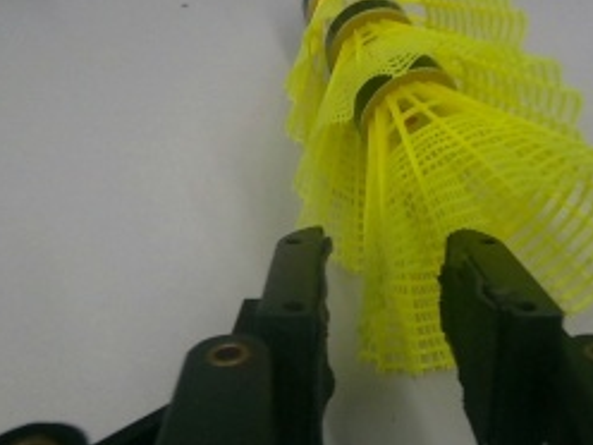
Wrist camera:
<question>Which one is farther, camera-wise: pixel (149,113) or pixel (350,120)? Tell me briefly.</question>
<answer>Between pixel (149,113) and pixel (350,120), the greater distance from the camera belongs to pixel (149,113).</answer>
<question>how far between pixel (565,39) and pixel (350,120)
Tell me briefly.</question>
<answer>In the real scene, pixel (565,39) and pixel (350,120) are separated by 126 mm, point to point.</answer>
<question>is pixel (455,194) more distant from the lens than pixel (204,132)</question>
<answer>No</answer>
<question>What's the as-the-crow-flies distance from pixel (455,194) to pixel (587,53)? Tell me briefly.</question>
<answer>The distance separating pixel (455,194) and pixel (587,53) is roughly 131 mm.</answer>
